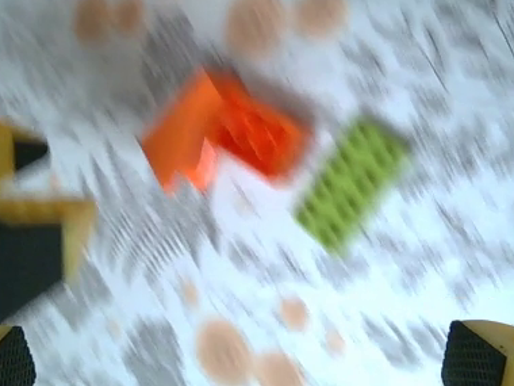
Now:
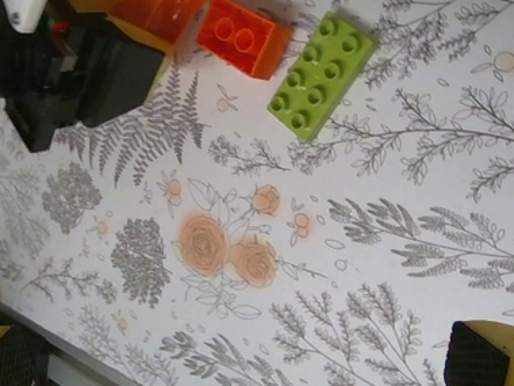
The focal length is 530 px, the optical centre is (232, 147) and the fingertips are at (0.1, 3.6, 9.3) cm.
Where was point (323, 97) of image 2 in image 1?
[355, 210]
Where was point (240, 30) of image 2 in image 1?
[259, 134]
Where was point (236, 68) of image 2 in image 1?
[256, 172]
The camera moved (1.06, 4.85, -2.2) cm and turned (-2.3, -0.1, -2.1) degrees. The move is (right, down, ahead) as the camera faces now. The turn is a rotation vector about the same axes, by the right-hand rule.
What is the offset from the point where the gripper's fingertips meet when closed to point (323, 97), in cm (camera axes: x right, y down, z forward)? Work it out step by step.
Same point in image 1: (355, 210)
Lens distortion: small
With the camera's turn undone = (355, 210) rotated by (2.3, 0.1, 2.1) degrees = (353, 193)
Disparity in y = 193 - 97 = 96 px
Pixels from centre = 193 - 147 = 46 px
Depth = (focal length * move down - pixels from centre * move ahead) / disparity = (530 * 4.85 - 46 * (-2.2)) / 96 = (2570.5 - (-101.2)) / 96 = 2671.7 / 96 = 27.8 cm
Right of the camera = (x - centre x) * depth / focal length = (323 - 232) * 27.8 / 530 = 4.8 cm
Down from the camera = (y - centre y) * depth / focal length = (97 - 147) * 27.8 / 530 = -2.6 cm
From the fingertips = (right, down, depth) - fingertips = (4.8, -2.6, 27.8) - (0.1, 3.6, 9.3) = (4.7, -6.2, 18.5) cm
Between the fingers? no
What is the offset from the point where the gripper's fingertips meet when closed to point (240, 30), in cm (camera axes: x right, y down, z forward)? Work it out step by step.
Same point in image 1: (259, 134)
Lens distortion: small
With the camera's turn undone = (259, 134) rotated by (2.3, 0.1, 2.1) degrees = (261, 114)
Disparity in y = 114 - 30 = 84 px
Pixels from centre = 114 - 147 = -33 px
Depth = (focal length * move down - pixels from centre * move ahead) / disparity = (530 * 4.85 - (-33) * (-2.2)) / 84 = (2570.5 - 72.6) / 84 = 2497.9 / 84 = 29.7 cm
Right of the camera = (x - centre x) * depth / focal length = (240 - 232) * 29.7 / 530 = 0.4 cm
Down from the camera = (y - centre y) * depth / focal length = (30 - 147) * 29.7 / 530 = -6.6 cm
From the fingertips = (right, down, depth) - fingertips = (0.4, -6.6, 29.7) - (0.1, 3.6, 9.3) = (0.3, -10.2, 20.4) cm
Between the fingers? no
